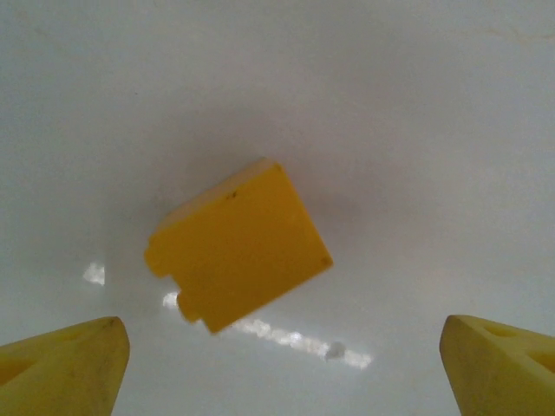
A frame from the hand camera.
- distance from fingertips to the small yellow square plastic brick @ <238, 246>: 1 inch
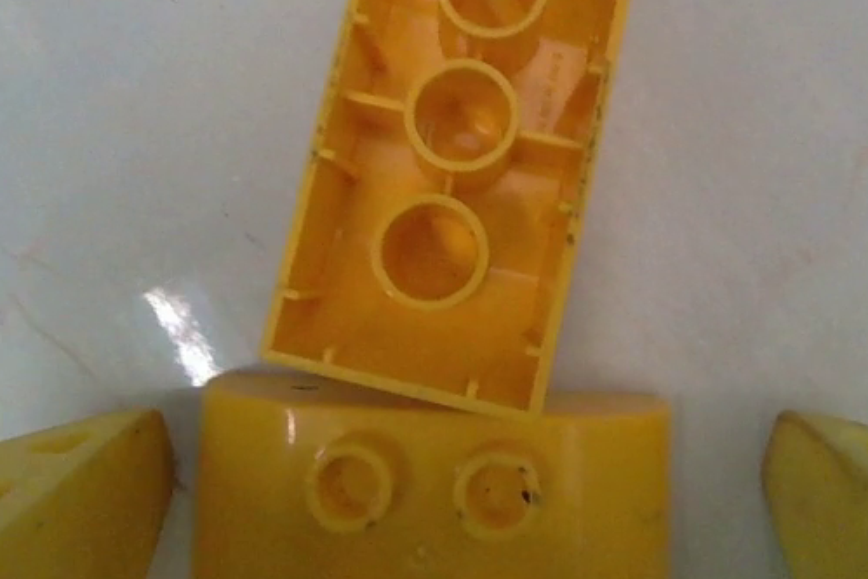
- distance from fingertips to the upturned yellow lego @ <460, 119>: 2 inches
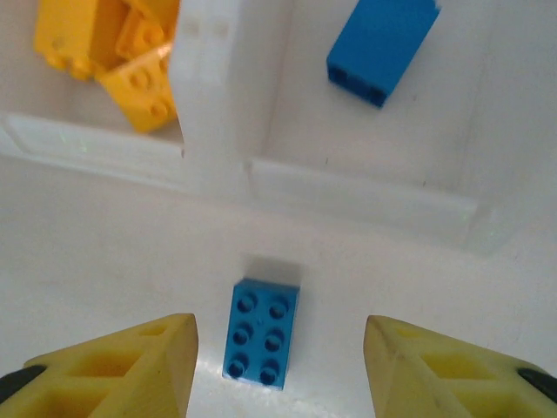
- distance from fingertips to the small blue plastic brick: 3 inches
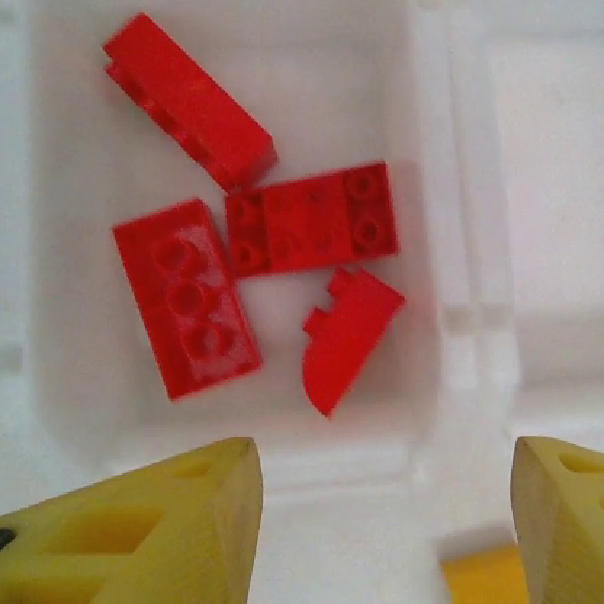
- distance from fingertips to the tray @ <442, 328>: 2 inches
